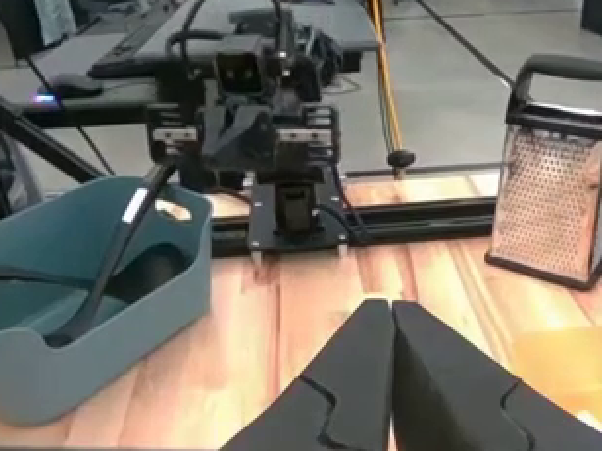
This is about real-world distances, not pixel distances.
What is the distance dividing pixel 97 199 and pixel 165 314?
6.87 inches

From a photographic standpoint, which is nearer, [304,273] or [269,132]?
[269,132]

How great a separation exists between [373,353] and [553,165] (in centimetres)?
64.9

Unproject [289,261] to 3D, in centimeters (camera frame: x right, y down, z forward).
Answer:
(-1.3, 4.4, 78.8)

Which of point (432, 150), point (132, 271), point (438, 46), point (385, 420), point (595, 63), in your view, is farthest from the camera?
point (438, 46)

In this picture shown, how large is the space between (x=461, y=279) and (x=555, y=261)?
108 millimetres

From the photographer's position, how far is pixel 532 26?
5.43 meters

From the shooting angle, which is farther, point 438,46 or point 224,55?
point 438,46

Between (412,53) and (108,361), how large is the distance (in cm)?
470.6

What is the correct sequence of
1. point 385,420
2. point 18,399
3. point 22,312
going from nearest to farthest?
point 385,420
point 18,399
point 22,312

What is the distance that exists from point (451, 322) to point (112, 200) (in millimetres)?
404

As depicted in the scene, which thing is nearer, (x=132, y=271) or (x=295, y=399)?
(x=295, y=399)

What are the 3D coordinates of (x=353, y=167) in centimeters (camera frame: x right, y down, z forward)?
(26.3, -28.4, 311.2)

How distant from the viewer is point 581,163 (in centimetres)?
64.9

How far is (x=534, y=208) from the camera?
0.70m

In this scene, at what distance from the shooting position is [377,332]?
0.09 m

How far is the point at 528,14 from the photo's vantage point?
19.015 feet

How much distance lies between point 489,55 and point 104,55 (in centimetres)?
396.5

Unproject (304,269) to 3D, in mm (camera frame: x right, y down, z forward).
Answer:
(6, 53, 772)

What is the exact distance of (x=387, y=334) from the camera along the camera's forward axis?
0.289ft

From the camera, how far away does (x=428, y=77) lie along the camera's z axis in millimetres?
4391

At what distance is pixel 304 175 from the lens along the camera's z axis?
76.9 centimetres

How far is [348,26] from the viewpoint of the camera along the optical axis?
1299 millimetres
